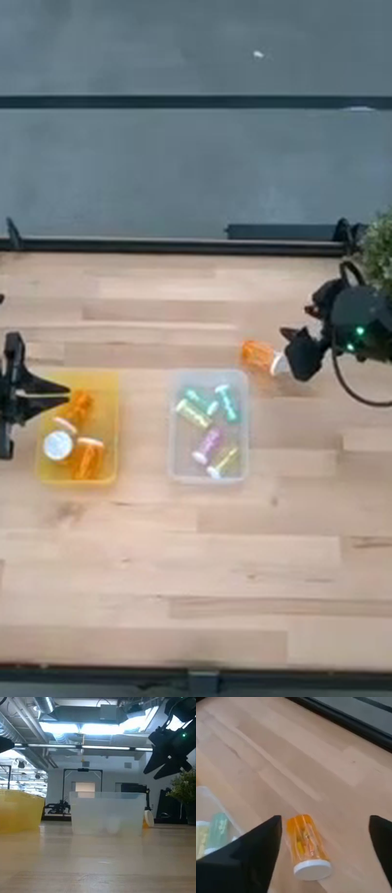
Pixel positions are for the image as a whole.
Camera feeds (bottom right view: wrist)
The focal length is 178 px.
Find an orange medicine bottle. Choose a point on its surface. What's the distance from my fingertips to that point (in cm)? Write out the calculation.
Where the fingertips would meet: pixel (328, 826), depth ≈ 10.9 cm
Orange medicine bottle: pixel (305, 844), depth ≈ 21.4 cm
Ahead = object depth - fingertip depth = 21.4 - 10.9 = 10.5 cm
Right of the fingertips ≈ -1.8 cm
Down from the fingertips ≈ 4.0 cm
Distance = √(ahead² + right² + down²) = √(10.5² + (-1.8)² + 4.0²) = 11.4 cm
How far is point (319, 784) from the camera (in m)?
0.304
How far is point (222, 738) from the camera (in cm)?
39.8
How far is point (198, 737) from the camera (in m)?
0.411
